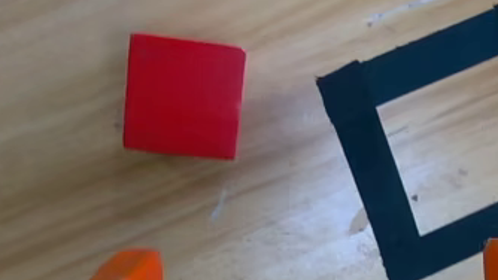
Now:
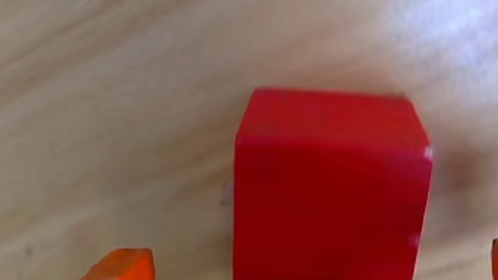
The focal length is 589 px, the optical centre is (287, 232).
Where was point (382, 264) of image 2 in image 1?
[219, 121]
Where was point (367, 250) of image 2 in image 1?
[209, 111]
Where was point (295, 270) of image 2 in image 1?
[164, 124]
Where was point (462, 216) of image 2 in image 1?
[279, 141]
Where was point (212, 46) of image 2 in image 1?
[116, 15]
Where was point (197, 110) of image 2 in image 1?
[103, 58]
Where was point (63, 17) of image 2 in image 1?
out of view
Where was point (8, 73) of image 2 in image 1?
out of view
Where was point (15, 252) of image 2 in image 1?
out of view
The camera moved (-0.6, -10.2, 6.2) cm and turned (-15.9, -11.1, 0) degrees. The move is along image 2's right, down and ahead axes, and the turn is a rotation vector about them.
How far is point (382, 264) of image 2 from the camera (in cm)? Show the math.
In image 1: (219, 121)
Lens distortion: small
Corrected for the turn = (219, 121) rotated by (15.9, 11.1, 0) degrees = (333, -62)
Shift in y = -62 - 264 = -326 px
Pixels from centre = -62 - 232 = -294 px
Depth = (focal length × move down - pixels from centre × move ahead) / shift = (589 × (-10.2) - (-294) × 6.2) / (-326) = (-6007.8 - (-1822.8)) / (-326) = -4185 / (-326) = 12.8 cm
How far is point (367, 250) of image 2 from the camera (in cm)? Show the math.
In image 1: (209, 111)
Lens distortion: small
Corrected for the turn = (209, 111) rotated by (15.9, 11.1, 0) degrees = (322, -74)
Shift in y = -74 - 250 = -324 px
Pixels from centre = -74 - 232 = -306 px
Depth = (focal length × move down - pixels from centre × move ahead) / shift = (589 × (-10.2) - (-306) × 6.2) / (-324) = (-6007.8 - (-1897.2)) / (-324) = -4110.6 / (-324) = 12.7 cm
